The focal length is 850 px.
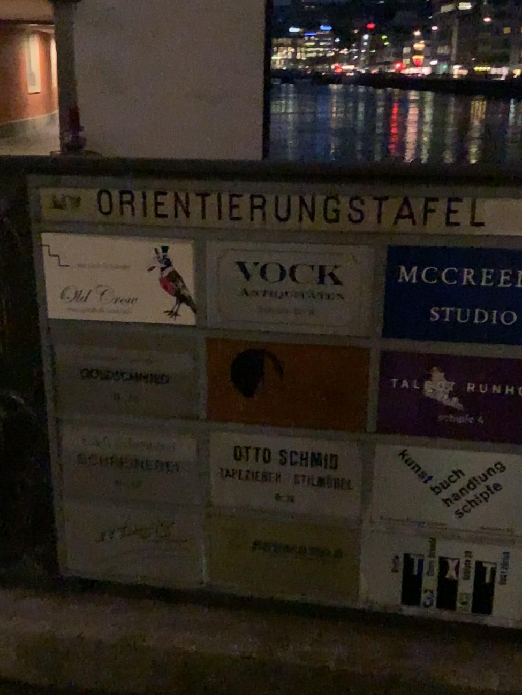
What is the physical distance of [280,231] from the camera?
1640 mm

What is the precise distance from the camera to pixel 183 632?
189 cm

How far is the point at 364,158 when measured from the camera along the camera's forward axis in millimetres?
1660

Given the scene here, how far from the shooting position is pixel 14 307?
1.87m

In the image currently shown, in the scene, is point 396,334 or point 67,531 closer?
point 396,334

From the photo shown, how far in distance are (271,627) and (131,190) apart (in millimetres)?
992

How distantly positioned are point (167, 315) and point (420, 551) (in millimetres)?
724

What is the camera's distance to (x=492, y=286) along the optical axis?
1.58 meters

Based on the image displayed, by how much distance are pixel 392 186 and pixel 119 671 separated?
48.3 inches

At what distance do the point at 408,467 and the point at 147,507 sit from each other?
59cm

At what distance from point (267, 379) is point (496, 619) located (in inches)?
27.9

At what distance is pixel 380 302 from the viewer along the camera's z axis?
164 cm

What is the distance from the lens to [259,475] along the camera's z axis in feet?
5.91

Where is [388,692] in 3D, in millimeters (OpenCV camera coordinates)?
(272, 736, 1791)

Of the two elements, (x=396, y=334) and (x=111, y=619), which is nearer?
(x=396, y=334)

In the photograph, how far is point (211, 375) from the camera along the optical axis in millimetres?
1752

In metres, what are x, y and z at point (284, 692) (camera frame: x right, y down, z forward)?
(0.05, 0.75, 1.83)

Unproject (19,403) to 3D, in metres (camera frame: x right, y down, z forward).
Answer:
(-0.56, 0.13, 1.97)

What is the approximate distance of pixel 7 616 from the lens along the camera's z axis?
1.95 m

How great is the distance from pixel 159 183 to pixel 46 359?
0.47m
